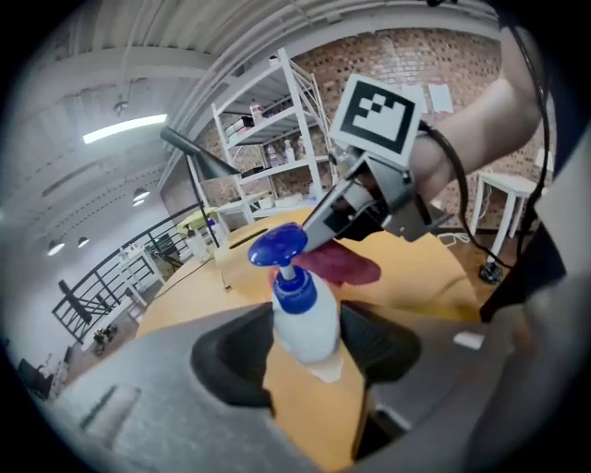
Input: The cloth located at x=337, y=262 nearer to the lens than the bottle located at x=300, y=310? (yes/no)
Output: No.
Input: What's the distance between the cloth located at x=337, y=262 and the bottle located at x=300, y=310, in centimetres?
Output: Approximately 9.2 centimetres.
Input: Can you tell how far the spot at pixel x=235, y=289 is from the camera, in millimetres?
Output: Approximately 331 millimetres.
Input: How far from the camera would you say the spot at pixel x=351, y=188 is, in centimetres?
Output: Approximately 11.4 centimetres.
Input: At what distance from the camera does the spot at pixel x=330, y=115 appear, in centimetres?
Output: Approximately 118.2 centimetres.
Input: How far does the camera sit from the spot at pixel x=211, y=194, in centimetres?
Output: Approximately 276.7 centimetres.
